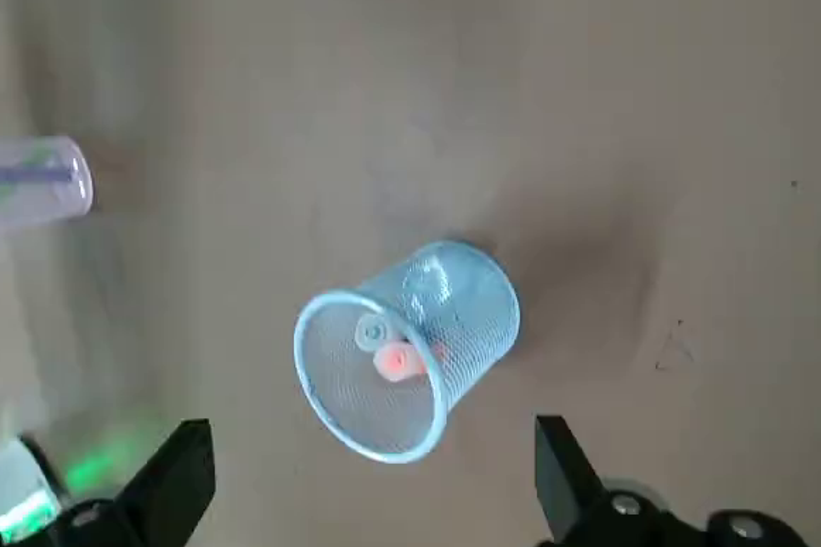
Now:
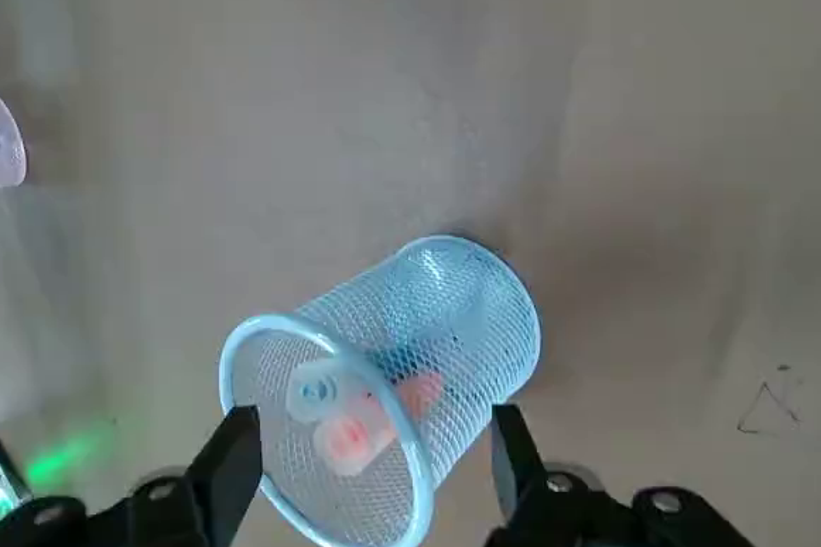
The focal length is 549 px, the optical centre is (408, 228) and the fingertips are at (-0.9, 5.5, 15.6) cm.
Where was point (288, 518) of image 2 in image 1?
[338, 435]
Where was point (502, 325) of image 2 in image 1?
[491, 306]
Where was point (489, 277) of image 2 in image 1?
[481, 270]
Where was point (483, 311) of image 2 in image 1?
[477, 295]
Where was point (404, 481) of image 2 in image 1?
[428, 400]
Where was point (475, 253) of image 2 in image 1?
[470, 253]
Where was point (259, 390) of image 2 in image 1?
[324, 349]
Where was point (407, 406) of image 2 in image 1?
[432, 350]
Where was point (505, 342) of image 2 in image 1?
[493, 319]
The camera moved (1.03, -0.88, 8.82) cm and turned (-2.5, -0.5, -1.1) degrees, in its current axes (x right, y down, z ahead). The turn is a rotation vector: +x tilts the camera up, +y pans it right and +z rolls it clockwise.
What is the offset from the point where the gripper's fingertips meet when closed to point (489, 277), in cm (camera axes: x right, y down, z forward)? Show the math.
Match in image 1: (481, 270)
Lens distortion: small
Corrected for the turn = (481, 270) rotated by (2.5, 0.5, 1.1) degrees = (485, 247)
Parallax in y = 247 - 277 = -30 px
Pixels from centre = 247 - 228 = 19 px
Depth = (focal length * move down - pixels from centre * move ahead) / parallax = (549 * (-0.88) - 19 * 8.82) / (-30) = (-483.12 - 167.58) / (-30) = -650.7 / (-30) = 21.7 cm
Right of the camera = (x - centre x) * depth / focal length = (489 - 408) * 21.7 / 549 = 3.2 cm
Down from the camera = (y - centre y) * depth / focal length = (277 - 228) * 21.7 / 549 = 1.9 cm
From the fingertips = (right, down, depth) - fingertips = (3.2, 1.9, 21.7) - (-0.9, 5.5, 15.6) = (4.1, -3.6, 6.1) cm
Between the fingers? no
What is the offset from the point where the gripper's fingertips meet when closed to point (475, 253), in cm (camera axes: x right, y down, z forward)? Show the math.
Match in image 1: (470, 253)
Lens distortion: small
Corrected for the turn = (470, 253) rotated by (2.5, 0.5, 1.1) degrees = (475, 230)
Parallax in y = 230 - 253 = -23 px
Pixels from centre = 230 - 228 = 2 px
Depth = (focal length * move down - pixels from centre * move ahead) / parallax = (549 * (-0.88) - 2 * 8.82) / (-23) = (-483.12 - 17.64) / (-23) = -500.76 / (-23) = 21.8 cm
Right of the camera = (x - centre x) * depth / focal length = (475 - 408) * 21.8 / 549 = 2.7 cm
Down from the camera = (y - centre y) * depth / focal length = (253 - 228) * 21.8 / 549 = 1.0 cm
From the fingertips = (right, down, depth) - fingertips = (2.7, 1.0, 21.8) - (-0.9, 5.5, 15.6) = (3.6, -4.5, 6.2) cm
Between the fingers? no
